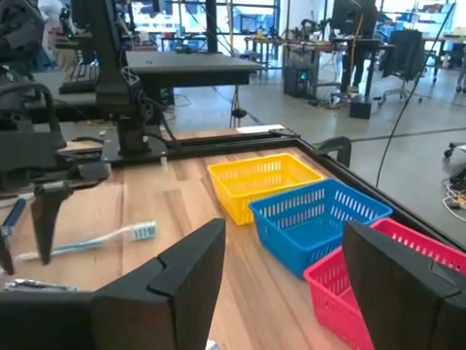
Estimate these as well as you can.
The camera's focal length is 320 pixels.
Q: Shift the hand to face the red basket located at (335,304): how much over and up or down? Answer in centimeters.
A: right 5.4 centimeters, down 14.3 centimeters
Q: Relative to my gripper, is the blue basket located at (303,215) on the left or the right?
A: right
Q: How much further along its pointing direction must the tool tip go to reach the level of the blue basket located at (303,215)? Answer in centimeters.
A: around 32.0 centimeters
Q: What forward distance along the approach axis separates the fingertips from the red basket located at (335,304)? Answer in centimeters.
A: around 12.1 centimeters
